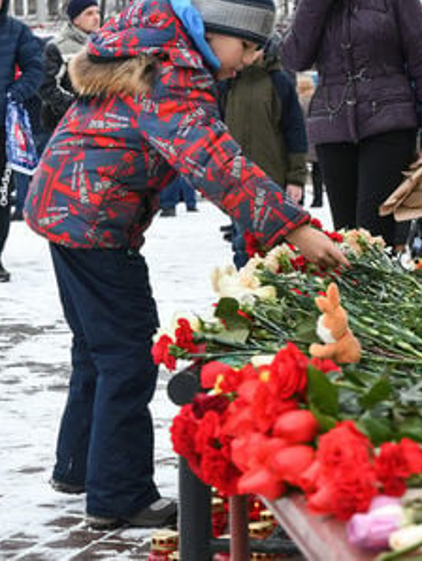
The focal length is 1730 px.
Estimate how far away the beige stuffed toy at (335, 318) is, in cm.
330.7
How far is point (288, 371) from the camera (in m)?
2.678
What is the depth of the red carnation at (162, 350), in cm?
375.4
